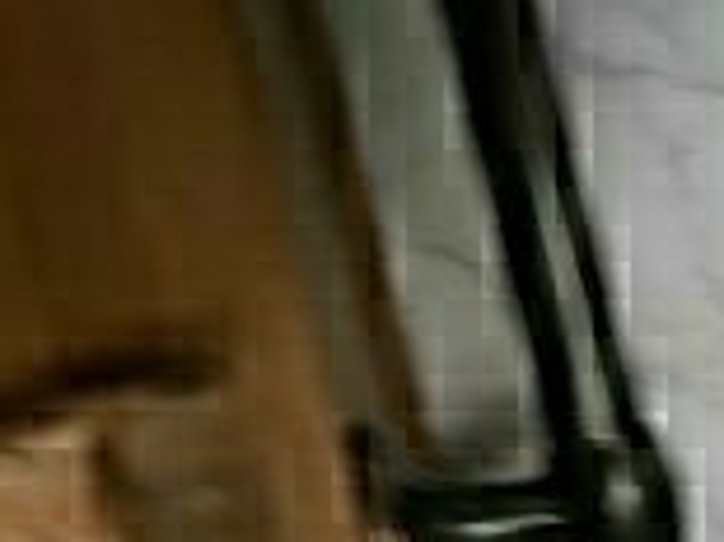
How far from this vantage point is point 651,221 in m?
0.378

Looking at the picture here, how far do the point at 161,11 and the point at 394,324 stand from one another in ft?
0.469

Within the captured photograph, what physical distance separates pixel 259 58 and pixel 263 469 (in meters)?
0.078

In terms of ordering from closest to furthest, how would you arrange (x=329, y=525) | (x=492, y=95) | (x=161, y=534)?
1. (x=161, y=534)
2. (x=329, y=525)
3. (x=492, y=95)

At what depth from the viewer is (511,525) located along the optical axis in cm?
29.9

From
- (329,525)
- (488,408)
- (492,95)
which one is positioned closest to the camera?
(329,525)

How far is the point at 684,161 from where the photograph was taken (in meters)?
0.376

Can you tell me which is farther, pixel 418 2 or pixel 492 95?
pixel 418 2

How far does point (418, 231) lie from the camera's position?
1.274ft

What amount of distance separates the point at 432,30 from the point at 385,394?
0.337 ft

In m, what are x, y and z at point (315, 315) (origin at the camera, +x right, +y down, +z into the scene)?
(-0.009, 0.008, 0.274)

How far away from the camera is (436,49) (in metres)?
0.387

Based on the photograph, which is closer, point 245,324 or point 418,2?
point 245,324

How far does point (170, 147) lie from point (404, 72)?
13.6 cm

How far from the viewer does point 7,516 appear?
228 mm

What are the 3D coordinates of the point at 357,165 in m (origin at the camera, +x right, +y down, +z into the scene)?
(-0.001, -0.028, 0.388)

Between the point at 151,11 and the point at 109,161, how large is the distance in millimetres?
29

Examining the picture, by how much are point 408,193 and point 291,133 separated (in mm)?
92

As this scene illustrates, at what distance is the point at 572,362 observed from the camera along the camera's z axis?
0.299 metres

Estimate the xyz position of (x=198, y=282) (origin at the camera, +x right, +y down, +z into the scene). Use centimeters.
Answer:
(-3.0, 0.2, 26.5)

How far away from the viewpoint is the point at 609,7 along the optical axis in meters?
0.378

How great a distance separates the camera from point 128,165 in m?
0.266

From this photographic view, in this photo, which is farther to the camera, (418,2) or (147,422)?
(418,2)
